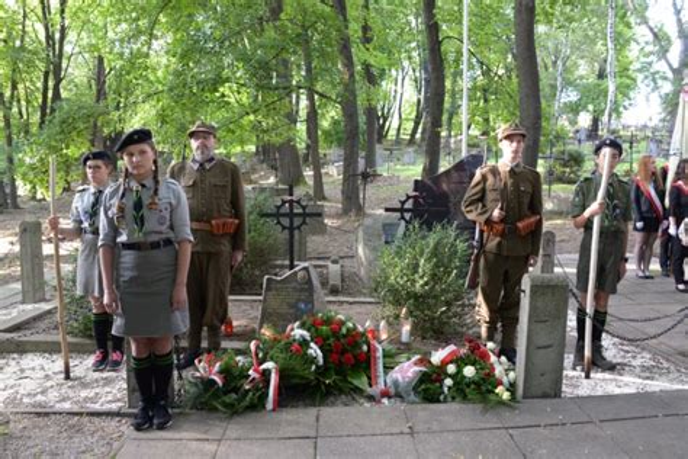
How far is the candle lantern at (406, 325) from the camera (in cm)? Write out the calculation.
Edges: (405, 307), (405, 343)
Actual span ≈ 33.6 cm
Span in pixels = 343 - 307 = 36 px
Focal length ≈ 600 px
Depth = focal length · actual span / span in pixels = 600 · 33.6 / 36 = 560.0 cm
